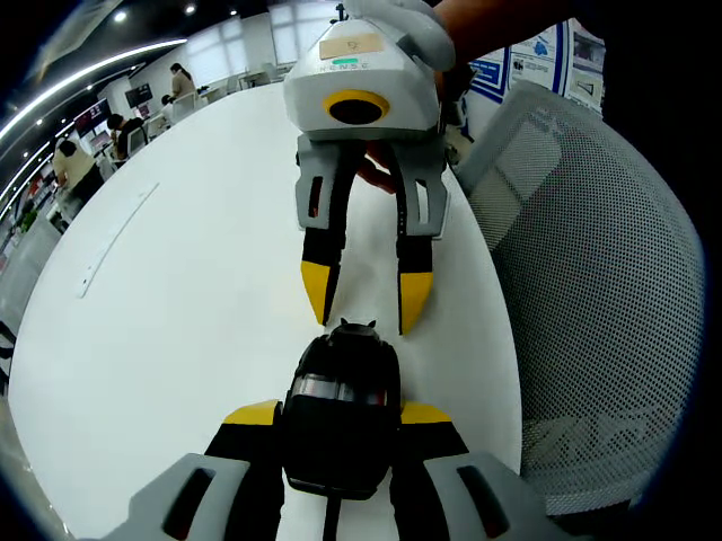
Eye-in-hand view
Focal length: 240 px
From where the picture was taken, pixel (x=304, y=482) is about 72 millimetres away.
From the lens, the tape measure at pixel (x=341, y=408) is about 76 millimetres away.
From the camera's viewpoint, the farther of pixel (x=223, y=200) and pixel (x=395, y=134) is pixel (x=223, y=200).
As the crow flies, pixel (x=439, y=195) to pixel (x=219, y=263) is 224 millimetres.
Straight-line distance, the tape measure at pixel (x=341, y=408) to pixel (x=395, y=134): 138 millimetres.
